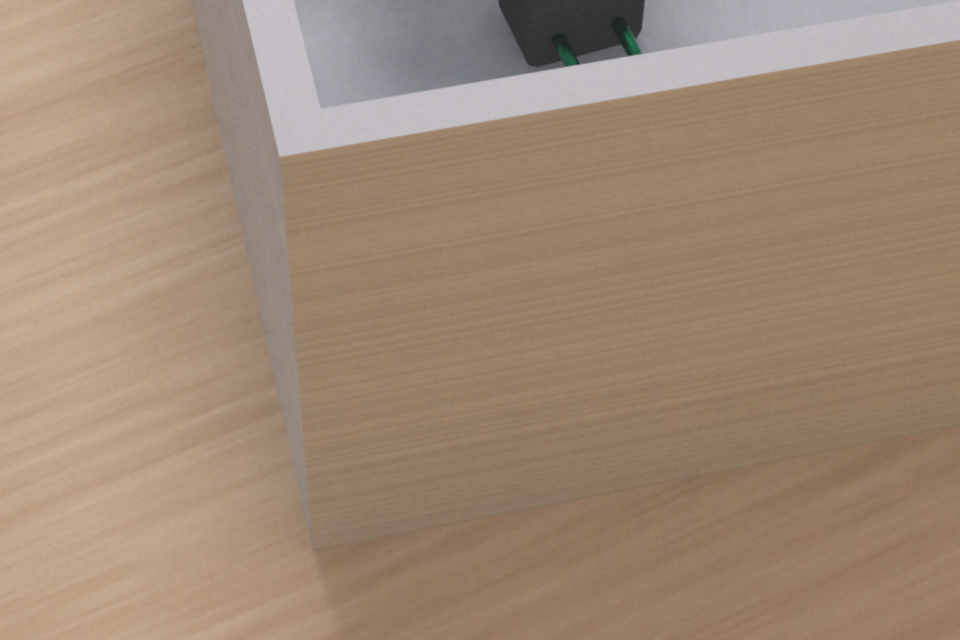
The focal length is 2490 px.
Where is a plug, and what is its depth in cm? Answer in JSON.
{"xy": [572, 27], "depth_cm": 74.3}
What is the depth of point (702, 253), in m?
0.589
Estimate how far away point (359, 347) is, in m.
0.588
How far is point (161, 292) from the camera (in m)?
0.709
